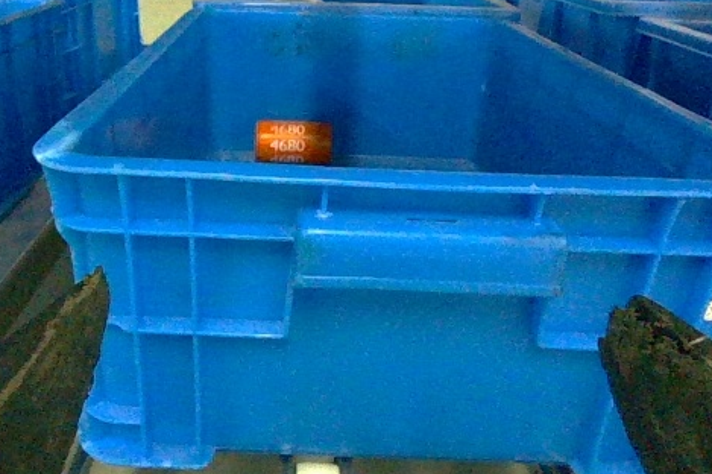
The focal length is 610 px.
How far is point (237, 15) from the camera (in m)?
0.623
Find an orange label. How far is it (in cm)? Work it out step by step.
Location: (290, 142)
Opposite edges: (255, 142), (331, 142)
Span in the image = 331 - 255 = 76 px
Physical span ≈ 7.6 cm
Depth = focal length · physical span / span in the image = 610 · 7.6 / 76 = 61.0 cm
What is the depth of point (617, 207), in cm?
24.1
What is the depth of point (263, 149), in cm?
60.8
